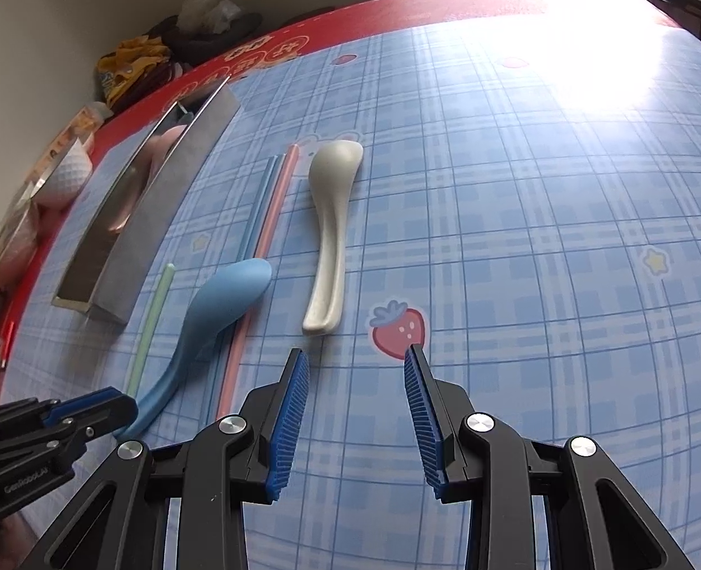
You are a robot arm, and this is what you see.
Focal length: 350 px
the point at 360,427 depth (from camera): 138 millimeters
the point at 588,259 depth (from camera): 135 millimeters
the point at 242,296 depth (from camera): 173 millimeters
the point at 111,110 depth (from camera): 722 millimeters
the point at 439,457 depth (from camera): 66 millimeters
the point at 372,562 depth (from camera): 106 millimeters
